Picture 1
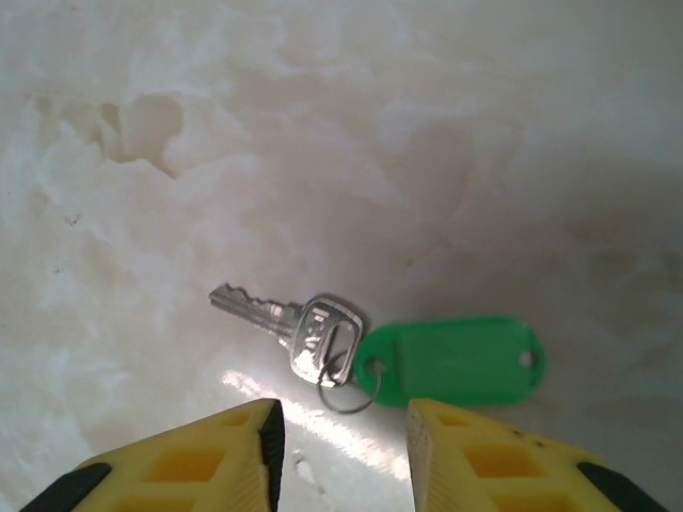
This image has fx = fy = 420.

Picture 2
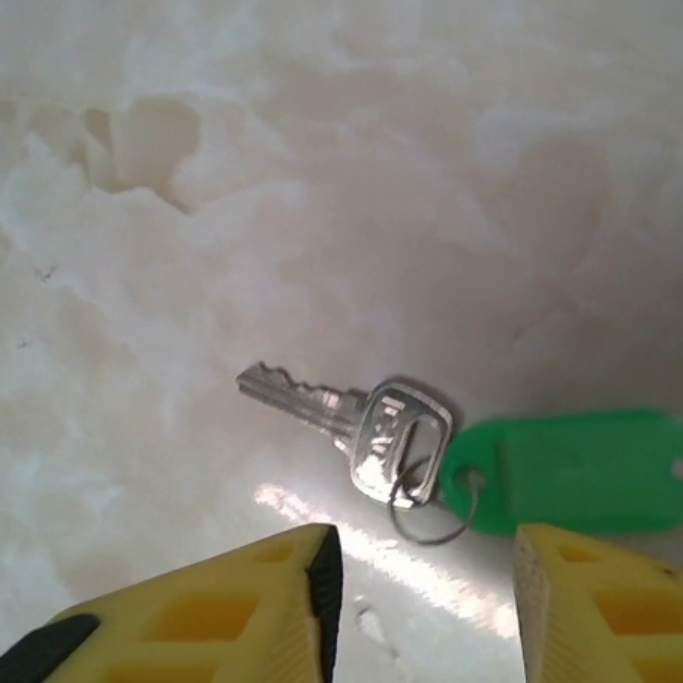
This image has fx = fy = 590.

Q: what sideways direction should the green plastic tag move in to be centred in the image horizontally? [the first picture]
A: Left
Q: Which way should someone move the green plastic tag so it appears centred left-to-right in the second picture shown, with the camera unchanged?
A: Left
